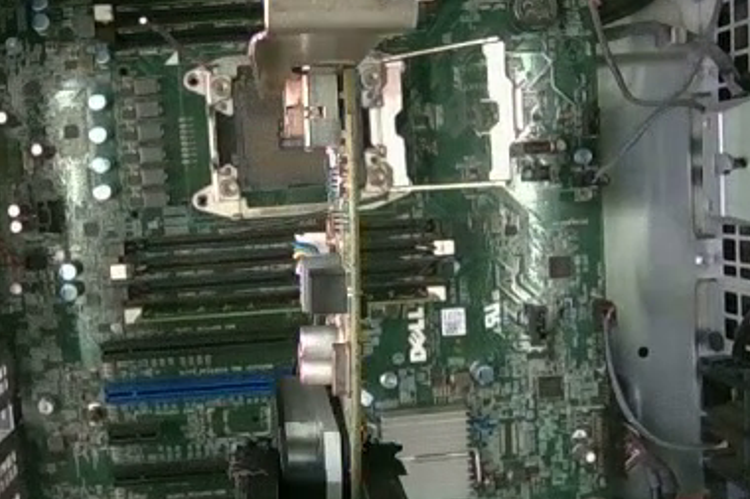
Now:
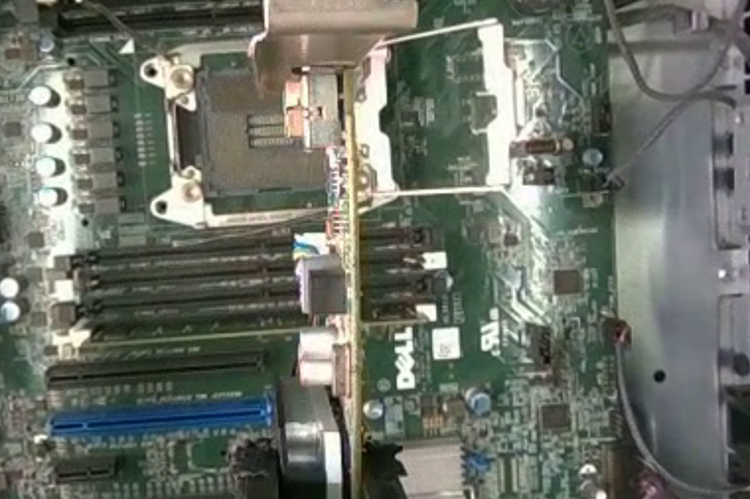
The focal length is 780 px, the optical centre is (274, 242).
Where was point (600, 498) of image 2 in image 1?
[590, 458]
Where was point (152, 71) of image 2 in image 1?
[195, 81]
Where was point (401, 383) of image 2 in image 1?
[414, 357]
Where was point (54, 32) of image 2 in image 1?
[109, 46]
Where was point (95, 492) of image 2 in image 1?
[142, 453]
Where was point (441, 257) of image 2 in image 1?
[449, 245]
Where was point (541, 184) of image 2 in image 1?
[538, 180]
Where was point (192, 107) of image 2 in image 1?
[230, 112]
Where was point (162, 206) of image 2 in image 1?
[203, 199]
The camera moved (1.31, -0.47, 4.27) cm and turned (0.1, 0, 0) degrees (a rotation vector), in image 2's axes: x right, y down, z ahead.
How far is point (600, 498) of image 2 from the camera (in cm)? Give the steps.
In image 1: (590, 458)
Lens distortion: small
Without the rotation = (590, 458) rotated by (-0.1, 0, 0) degrees = (590, 459)
Disparity in y = 459 - 498 = -39 px
Pixels from centre = 459 - 242 = 217 px
Depth = (focal length * move down - pixels from centre * move ahead) / disparity = (780 * (-0.47) - 217 * 4.27) / (-39) = (-366.6 - 926.59) / (-39) = -1293.19 / (-39) = 33.2 cm
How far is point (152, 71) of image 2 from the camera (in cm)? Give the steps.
In image 1: (195, 81)
Lens distortion: small
Without the rotation = (195, 81) rotated by (-0.1, 0, 0) degrees = (195, 82)
Disparity in x = 195 - 152 = 43 px
Pixels from centre = 195 - 274 = -79 px
Depth = (focal length * move right - pixels from centre * move ahead) / disparity = (780 * 1.31 - (-79) * 4.27) / 43 = (1021.8 - (-337.33)) / 43 = 1359.13 / 43 = 31.6 cm
